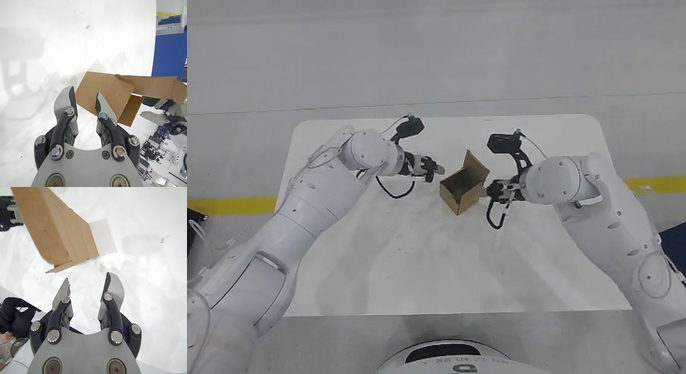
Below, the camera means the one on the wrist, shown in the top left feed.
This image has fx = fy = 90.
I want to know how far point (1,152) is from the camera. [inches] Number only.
4.8
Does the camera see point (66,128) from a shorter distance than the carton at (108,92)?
Yep
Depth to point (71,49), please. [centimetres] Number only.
16.5
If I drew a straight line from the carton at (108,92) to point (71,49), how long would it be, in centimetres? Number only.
11.1
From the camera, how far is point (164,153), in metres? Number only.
5.010
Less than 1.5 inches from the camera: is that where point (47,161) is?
Nope
